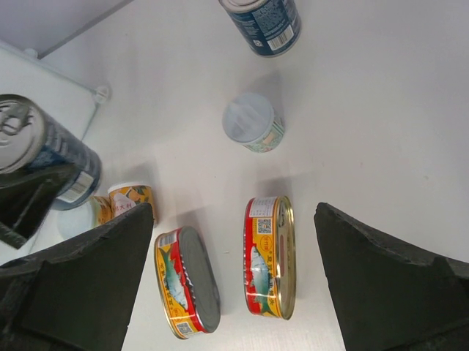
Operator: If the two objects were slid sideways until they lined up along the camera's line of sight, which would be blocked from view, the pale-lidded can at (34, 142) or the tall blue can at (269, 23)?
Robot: the tall blue can
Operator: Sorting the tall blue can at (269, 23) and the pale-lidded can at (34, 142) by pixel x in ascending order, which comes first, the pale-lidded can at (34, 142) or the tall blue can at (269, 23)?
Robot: the pale-lidded can
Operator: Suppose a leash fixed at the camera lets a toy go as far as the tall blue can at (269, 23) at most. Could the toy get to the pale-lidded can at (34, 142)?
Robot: yes
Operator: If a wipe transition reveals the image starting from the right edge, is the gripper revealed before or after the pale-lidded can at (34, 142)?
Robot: before
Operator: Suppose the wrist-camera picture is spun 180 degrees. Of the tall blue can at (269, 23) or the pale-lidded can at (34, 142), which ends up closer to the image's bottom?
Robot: the tall blue can
